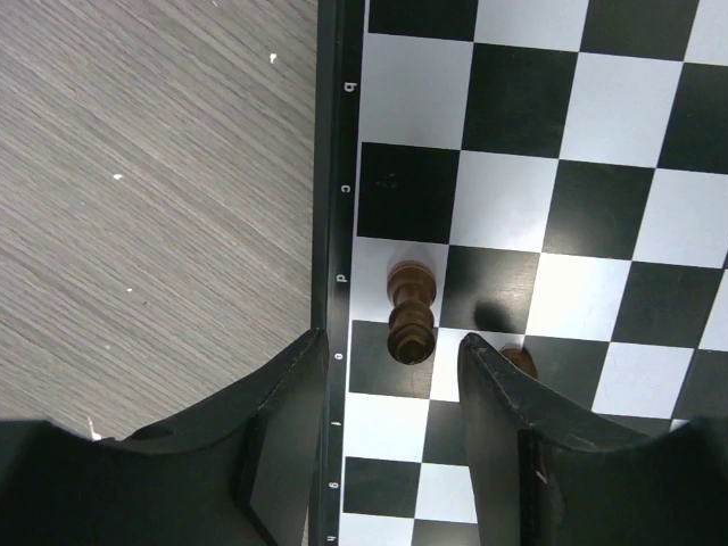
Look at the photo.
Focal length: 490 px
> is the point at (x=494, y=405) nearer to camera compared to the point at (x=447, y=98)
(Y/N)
Y
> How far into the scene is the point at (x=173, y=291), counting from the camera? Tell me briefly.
202mm, roughly.
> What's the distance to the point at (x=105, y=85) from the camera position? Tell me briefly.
Approximately 176mm.
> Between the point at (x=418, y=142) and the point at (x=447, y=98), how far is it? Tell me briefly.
About 16mm.
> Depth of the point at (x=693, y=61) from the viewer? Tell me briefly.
Roughly 139mm.
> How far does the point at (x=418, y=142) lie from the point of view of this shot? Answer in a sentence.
It's roughly 156mm from the lens.
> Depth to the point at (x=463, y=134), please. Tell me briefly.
Somewhere near 153mm.
